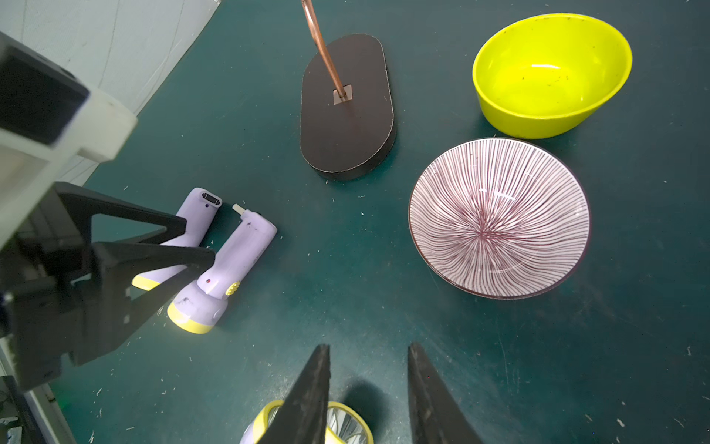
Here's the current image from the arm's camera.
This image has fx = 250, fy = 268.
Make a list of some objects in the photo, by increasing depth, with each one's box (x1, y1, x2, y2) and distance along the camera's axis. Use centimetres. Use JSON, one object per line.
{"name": "striped bowl", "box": [409, 138, 590, 299], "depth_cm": 21.8}
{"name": "yellow-green bowl", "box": [473, 14, 632, 139], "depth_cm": 26.2}
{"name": "dark brown oval stand", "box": [300, 0, 396, 181], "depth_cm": 30.3}

